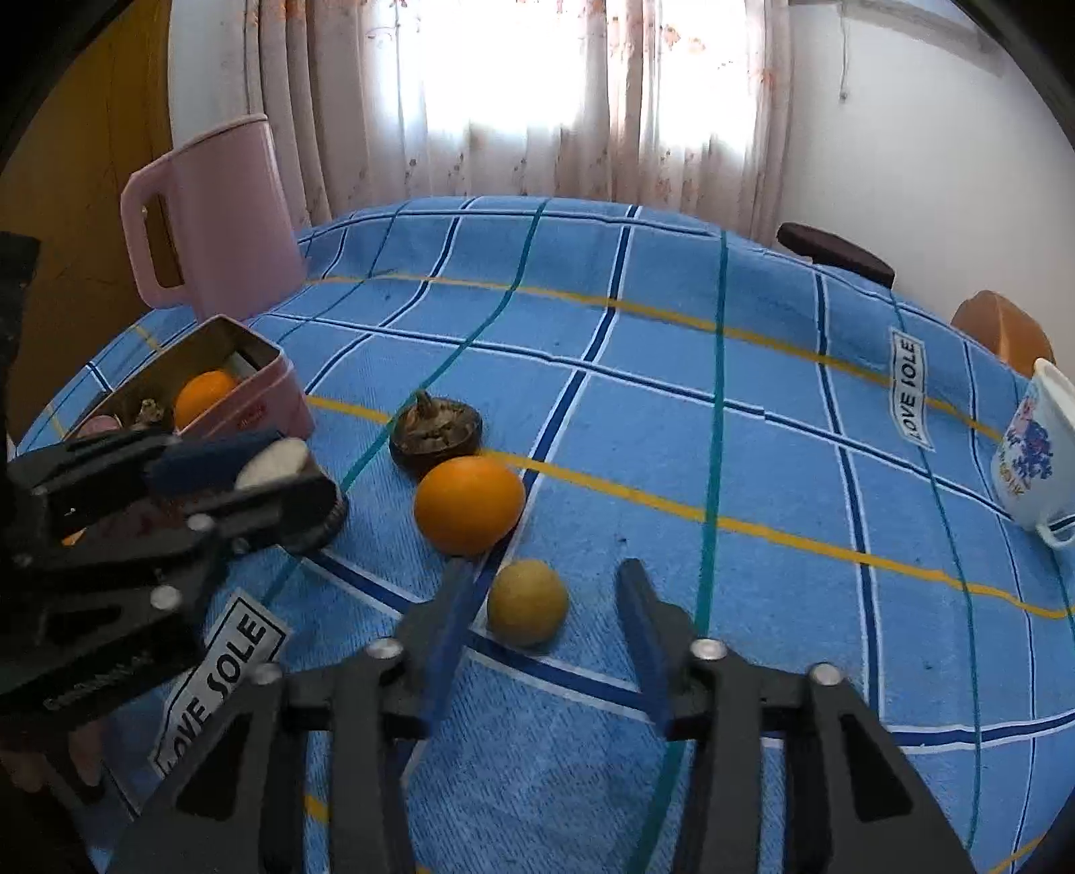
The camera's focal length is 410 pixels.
distance from camera to the round yellow fruit seen at x=528, y=596 (centimetres):
11.8
the round yellow fruit seen at x=528, y=596 breadth (centimetres):
2.5
